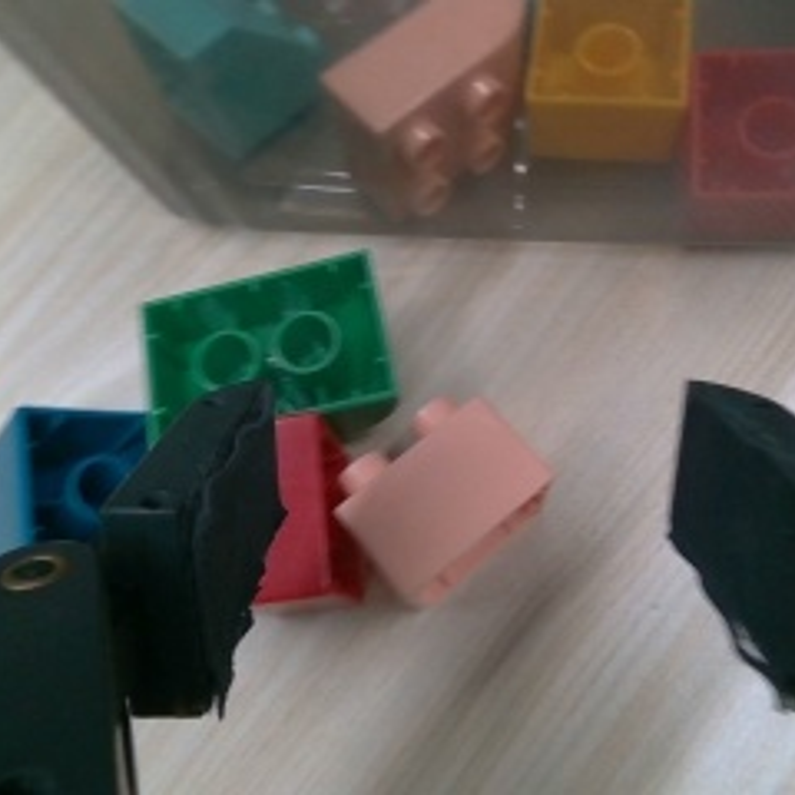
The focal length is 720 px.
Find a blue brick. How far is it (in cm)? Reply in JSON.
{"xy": [64, 455], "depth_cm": 14.1}
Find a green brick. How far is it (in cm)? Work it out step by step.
Position in the image: (283, 326)
Edge pixels: (150, 383), (384, 338)
Size in pixels = √((384 - 150)² + (383 - 338)²) = 238 px
Real size ≈ 4.7 cm
Depth = focal length × real size / size in pixels = 720 × 4.7 / 238 = 14.2 cm
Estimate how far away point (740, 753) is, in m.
0.130
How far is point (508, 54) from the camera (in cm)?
11.1
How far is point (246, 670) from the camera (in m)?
0.145
